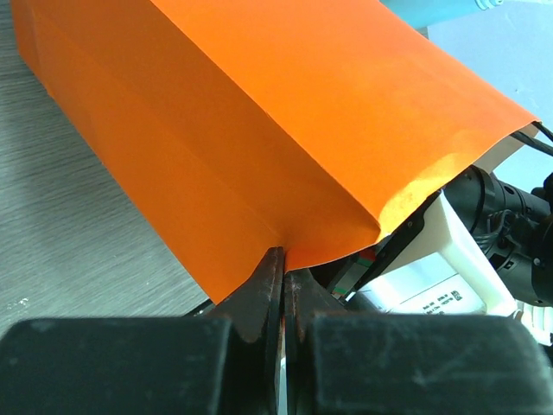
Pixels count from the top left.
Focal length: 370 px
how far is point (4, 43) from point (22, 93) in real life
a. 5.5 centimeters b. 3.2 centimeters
b
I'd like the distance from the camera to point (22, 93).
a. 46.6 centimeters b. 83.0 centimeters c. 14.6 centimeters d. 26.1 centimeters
d
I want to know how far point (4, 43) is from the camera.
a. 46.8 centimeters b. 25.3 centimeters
b
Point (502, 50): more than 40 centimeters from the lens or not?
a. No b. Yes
b
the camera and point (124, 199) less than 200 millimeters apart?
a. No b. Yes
a
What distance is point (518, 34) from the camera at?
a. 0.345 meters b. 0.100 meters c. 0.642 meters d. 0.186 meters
c
